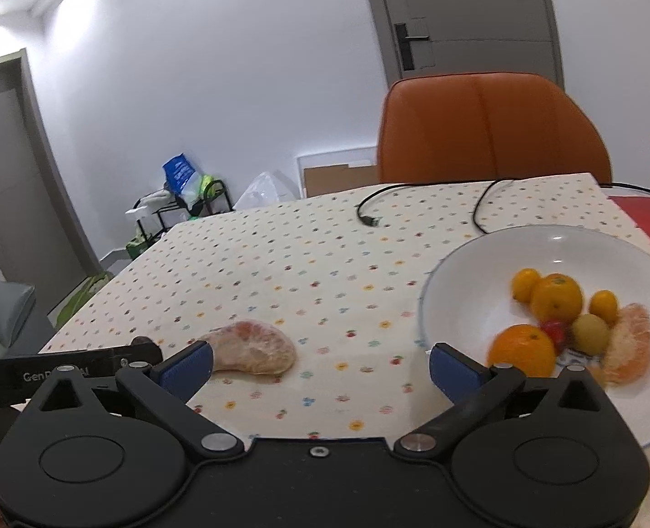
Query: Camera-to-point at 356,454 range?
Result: 5.4 cm or so.
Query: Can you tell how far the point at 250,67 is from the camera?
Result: 147.1 cm.
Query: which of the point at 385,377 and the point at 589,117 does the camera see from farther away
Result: I think the point at 589,117.
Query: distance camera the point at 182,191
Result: The point at 182,191 sits about 168.1 cm away.
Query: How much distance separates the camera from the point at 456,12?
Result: Maybe 111.3 cm.
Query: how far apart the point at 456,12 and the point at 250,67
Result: I'd say 102.8 cm.
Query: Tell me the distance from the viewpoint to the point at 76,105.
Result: It's 176.8 cm away.
